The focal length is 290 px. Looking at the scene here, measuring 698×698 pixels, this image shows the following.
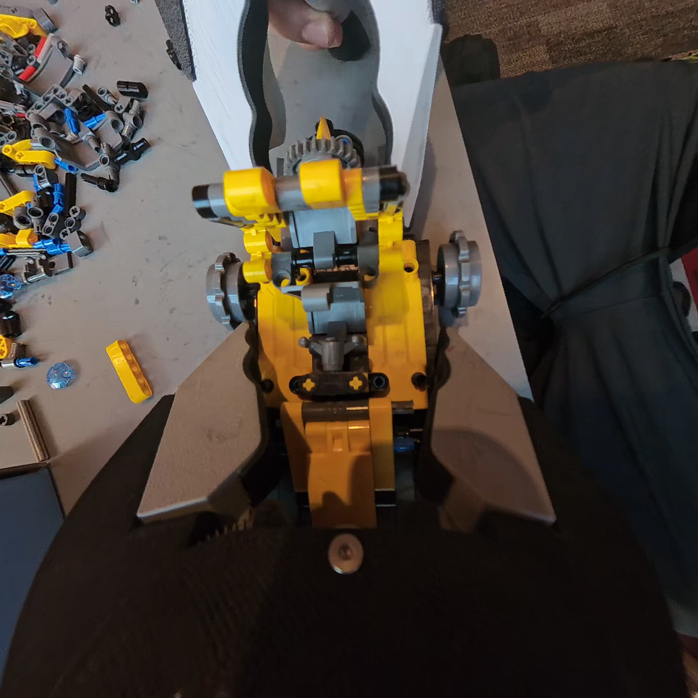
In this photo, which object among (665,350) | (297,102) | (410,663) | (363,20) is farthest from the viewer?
(665,350)

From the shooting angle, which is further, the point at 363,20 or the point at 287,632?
the point at 363,20

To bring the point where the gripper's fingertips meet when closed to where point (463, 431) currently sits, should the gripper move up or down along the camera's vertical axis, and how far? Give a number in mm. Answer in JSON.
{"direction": "down", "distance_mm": 37}

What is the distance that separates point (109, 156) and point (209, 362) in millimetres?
185

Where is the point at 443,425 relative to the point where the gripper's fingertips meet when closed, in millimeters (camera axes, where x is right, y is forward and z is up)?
(26, -74, -35)

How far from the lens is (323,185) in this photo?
82mm

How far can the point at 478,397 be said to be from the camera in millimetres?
87

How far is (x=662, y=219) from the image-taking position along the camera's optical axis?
9.01 inches

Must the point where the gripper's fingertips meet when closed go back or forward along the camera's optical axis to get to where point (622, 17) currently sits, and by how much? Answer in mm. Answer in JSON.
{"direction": "forward", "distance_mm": 722}

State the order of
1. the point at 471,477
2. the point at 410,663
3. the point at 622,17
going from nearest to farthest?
the point at 410,663 < the point at 471,477 < the point at 622,17

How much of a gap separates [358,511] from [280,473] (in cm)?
3.2

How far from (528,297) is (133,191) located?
0.345m

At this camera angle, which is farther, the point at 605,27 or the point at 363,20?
the point at 605,27

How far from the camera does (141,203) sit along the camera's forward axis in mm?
188

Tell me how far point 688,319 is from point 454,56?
0.484 m

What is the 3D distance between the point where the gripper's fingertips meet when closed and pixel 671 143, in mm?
307

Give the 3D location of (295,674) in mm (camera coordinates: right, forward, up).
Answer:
(-7, 38, -43)

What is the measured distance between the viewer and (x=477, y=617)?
43mm

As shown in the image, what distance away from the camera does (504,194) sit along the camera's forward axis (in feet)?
0.877

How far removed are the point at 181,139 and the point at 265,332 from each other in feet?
0.551

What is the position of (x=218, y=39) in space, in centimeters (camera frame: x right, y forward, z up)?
(-4.6, 10.3, 10.9)

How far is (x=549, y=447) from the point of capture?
73mm

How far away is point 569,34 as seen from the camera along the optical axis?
35.06 inches

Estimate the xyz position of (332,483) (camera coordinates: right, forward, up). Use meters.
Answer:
(-0.006, 0.101, -0.046)

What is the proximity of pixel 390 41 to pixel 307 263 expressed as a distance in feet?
0.257

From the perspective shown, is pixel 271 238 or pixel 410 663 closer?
pixel 410 663

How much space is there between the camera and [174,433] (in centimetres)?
7.6
